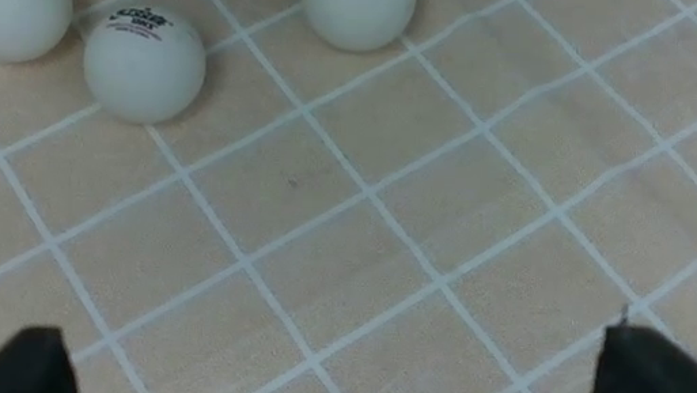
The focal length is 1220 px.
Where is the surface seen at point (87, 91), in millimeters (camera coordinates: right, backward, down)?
(-91, -424, -37)

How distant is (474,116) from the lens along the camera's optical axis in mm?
427

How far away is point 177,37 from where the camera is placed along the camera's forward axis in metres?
0.395

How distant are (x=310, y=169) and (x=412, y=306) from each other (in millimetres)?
60

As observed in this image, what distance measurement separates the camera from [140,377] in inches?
14.65

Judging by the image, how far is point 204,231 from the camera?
0.398 metres

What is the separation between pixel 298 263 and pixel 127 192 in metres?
0.062

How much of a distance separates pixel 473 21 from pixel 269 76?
7.9 cm

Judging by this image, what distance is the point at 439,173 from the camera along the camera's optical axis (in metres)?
0.414

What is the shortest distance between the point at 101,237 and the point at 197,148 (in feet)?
0.148

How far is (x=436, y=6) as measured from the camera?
45.2 cm

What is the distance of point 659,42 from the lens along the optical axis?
0.448 meters

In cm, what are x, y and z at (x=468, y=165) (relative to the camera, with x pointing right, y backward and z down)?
(4.0, -41.7, -1.1)

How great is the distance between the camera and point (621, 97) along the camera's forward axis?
0.435 meters

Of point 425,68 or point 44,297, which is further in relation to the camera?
point 425,68

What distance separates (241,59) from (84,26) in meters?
0.059

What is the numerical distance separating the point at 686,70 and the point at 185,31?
0.180 m

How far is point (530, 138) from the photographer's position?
1.390 feet

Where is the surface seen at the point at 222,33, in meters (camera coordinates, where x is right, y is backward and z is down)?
(-0.046, -0.440, -0.059)
